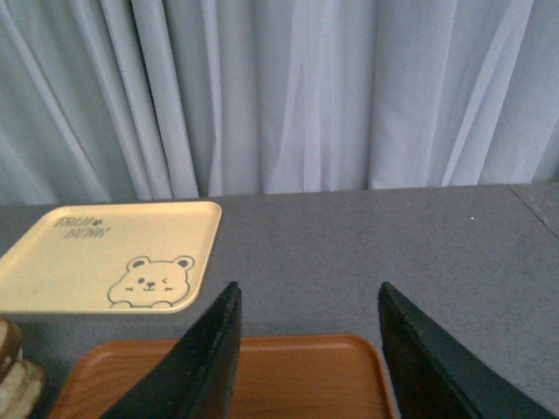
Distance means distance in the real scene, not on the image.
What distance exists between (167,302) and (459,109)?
483 mm

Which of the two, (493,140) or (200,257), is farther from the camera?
(493,140)

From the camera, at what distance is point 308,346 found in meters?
0.36

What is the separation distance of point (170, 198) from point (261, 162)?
0.18m

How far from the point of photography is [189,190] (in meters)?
0.62

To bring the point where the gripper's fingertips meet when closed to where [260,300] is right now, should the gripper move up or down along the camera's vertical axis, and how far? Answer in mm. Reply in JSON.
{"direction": "down", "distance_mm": 83}

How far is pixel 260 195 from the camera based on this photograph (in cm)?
61.9

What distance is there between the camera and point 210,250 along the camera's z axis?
49.3 cm

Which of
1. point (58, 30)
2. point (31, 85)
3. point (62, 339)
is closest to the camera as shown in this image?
point (62, 339)

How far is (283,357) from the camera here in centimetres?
35.2

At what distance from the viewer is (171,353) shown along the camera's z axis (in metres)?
0.07

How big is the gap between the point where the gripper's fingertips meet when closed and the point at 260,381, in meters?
0.27

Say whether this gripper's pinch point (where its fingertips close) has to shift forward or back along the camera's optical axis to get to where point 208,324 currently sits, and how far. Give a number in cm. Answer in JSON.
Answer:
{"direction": "back", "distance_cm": 2.2}

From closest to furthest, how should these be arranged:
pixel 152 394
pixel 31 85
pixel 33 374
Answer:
pixel 152 394 < pixel 33 374 < pixel 31 85

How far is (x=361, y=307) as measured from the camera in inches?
15.85

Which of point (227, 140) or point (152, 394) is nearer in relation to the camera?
point (152, 394)

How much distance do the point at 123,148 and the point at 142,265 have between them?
20.6 centimetres

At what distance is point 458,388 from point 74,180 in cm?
69.5

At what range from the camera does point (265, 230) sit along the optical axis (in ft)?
1.75

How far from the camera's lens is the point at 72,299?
1.450 feet

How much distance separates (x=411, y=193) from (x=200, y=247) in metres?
0.36

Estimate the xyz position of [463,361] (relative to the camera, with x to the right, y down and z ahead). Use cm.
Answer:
(3.6, 2.9, 6.7)

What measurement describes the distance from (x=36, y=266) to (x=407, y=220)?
0.55 m

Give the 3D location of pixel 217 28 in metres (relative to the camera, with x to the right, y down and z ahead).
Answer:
(-0.083, -0.247, 0.461)

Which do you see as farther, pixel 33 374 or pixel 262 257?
pixel 262 257

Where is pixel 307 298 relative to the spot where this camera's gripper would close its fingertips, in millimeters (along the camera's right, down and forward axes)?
(26, 80, 320)

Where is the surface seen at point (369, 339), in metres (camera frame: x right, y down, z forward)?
(0.095, 0.133, 0.367)
